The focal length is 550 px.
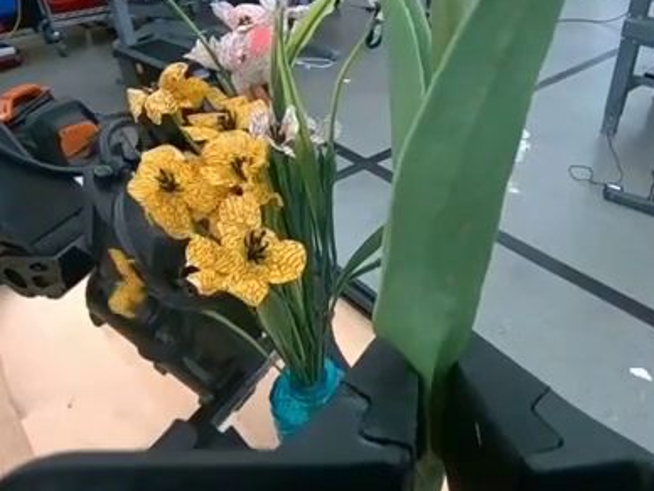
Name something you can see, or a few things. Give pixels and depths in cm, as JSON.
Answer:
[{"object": "leaf", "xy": [432, 378], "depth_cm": 8.5}]

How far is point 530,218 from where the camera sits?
2127mm

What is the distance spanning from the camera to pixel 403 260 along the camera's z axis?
0.277 ft

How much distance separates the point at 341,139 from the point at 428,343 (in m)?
2.735

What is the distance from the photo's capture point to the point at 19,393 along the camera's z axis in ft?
1.717

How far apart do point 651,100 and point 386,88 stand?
151.4cm

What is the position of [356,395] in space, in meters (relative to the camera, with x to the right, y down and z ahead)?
(0.004, 0.020, 0.071)

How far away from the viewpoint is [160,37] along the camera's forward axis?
2557 millimetres

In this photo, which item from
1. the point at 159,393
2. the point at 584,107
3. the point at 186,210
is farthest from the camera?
the point at 584,107

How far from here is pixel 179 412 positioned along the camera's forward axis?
19.21 inches

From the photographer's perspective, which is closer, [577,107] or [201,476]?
[201,476]

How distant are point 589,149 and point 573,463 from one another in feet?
9.190

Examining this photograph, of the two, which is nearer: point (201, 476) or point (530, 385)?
point (201, 476)

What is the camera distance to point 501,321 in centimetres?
169.3

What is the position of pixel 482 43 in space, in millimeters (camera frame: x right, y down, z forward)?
(21, -28, 72)

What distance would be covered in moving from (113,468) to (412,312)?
5.8 cm

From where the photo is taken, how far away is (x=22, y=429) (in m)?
0.492

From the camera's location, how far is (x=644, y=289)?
1741 mm
